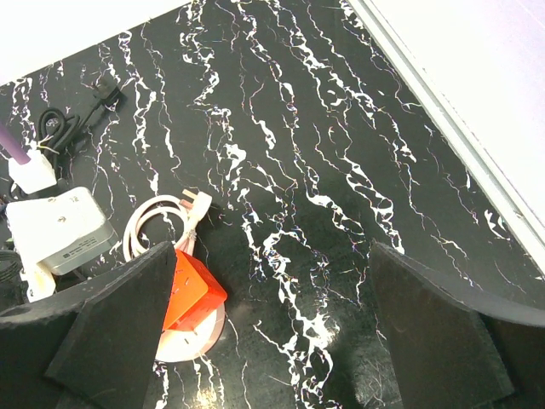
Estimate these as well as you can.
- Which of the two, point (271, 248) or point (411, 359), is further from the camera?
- point (271, 248)
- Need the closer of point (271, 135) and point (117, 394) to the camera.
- point (117, 394)
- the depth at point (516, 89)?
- 35.1 cm
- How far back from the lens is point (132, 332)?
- 10.3 cm
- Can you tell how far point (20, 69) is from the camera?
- 62.0 cm
